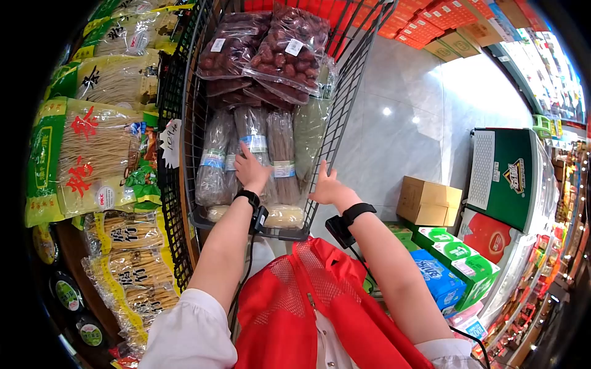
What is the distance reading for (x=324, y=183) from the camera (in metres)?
0.429

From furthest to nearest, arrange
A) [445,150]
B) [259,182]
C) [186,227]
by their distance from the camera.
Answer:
[445,150] → [186,227] → [259,182]

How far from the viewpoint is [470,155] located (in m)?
1.402

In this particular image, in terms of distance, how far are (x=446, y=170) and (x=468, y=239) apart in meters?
0.757

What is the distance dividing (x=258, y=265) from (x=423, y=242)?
1.057 m

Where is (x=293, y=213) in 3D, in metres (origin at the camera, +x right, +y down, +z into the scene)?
(-0.061, 0.048, 0.583)

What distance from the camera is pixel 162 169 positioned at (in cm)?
35.8

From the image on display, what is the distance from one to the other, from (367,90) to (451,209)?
1114 millimetres

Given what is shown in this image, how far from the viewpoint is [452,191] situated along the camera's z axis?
1181 millimetres

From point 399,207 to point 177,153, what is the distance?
4.695 ft

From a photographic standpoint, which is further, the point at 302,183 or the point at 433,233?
the point at 433,233

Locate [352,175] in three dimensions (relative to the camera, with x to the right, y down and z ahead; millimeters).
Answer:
(262, -149, 1258)

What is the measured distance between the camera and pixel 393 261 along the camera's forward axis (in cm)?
24.8

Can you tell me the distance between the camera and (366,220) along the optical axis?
0.323 m

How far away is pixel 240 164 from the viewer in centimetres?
49.1

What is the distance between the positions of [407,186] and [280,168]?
111.0cm

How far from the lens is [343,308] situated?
0.273m

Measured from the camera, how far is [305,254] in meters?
0.519

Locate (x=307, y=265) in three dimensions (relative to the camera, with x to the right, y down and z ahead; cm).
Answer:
(-1.4, 16.9, 45.8)

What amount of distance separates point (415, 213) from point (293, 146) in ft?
3.269

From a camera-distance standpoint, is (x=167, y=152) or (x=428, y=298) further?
(x=167, y=152)

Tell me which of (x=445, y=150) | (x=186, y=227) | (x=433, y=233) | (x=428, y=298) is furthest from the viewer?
(x=445, y=150)
